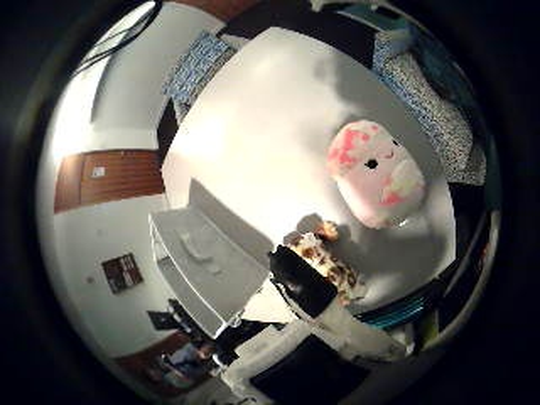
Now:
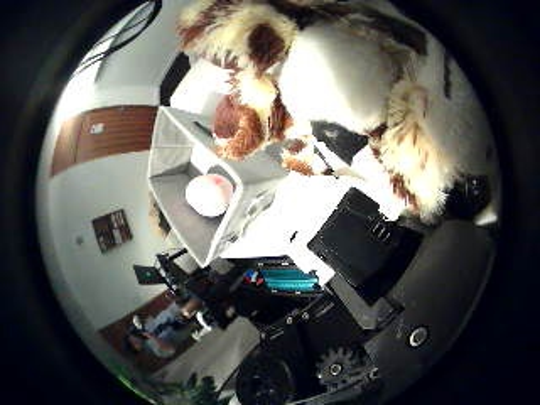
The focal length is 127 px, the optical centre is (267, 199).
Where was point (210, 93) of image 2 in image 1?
[192, 181]
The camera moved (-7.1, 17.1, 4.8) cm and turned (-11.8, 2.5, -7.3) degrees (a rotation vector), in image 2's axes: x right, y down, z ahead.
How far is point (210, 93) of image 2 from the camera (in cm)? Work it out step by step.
Match in image 1: (192, 181)
Lens distortion: too large to triangulate
Depth: about 31.1 cm
